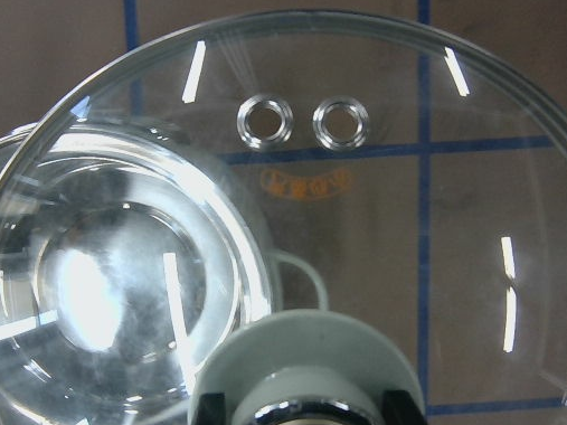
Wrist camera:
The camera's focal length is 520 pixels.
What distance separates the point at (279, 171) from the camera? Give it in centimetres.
Approx. 42.8 cm
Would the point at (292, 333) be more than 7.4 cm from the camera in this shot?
Yes
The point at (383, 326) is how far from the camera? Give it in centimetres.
Approx. 46.0 cm
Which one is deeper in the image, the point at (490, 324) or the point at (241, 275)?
The point at (490, 324)
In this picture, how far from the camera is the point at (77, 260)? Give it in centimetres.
Approx. 30.0 cm
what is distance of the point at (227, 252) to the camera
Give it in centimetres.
Approx. 30.2 cm
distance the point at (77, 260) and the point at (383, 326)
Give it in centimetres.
Approx. 27.3 cm
